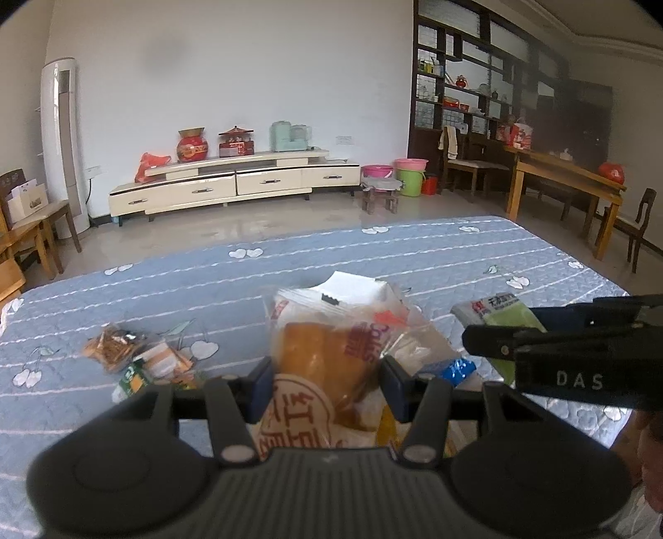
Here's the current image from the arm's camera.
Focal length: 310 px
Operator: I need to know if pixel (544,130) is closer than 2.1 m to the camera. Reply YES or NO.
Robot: NO.
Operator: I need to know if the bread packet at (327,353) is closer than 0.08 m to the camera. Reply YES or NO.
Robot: NO.
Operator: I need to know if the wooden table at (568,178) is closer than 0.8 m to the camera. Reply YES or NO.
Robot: NO.
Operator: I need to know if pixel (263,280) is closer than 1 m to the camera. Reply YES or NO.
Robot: YES.
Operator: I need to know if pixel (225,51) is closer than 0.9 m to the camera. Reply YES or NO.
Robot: NO.
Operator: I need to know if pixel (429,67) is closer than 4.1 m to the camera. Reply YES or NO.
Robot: YES.
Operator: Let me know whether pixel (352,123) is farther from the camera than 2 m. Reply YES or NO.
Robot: YES.
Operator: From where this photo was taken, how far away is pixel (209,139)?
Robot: 2.33 m.
